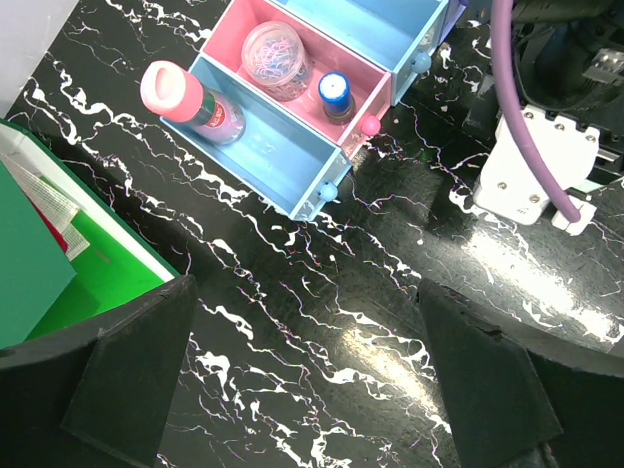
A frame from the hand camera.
The photo places the point at (x=188, y=25) at a depth of 45.1 cm.
The point at (x=462, y=235) appears at a camera distance of 38.4 cm.
Of the point at (x=42, y=249) and the point at (x=126, y=386), the one with the larger depth is the point at (x=42, y=249).
The vector from the point at (x=549, y=242) to the point at (x=462, y=235) has a length of 8.0 cm.
Along the camera's viewing axis, the point at (x=603, y=324) is 35.7 cm out.
The scene depth at the point at (x=557, y=301) is 36.5 cm.
The scene depth at the point at (x=549, y=242) is 36.9 cm.
In the real scene, the point at (x=603, y=324) and the point at (x=42, y=249) are separated by 50.5 cm, point to point.
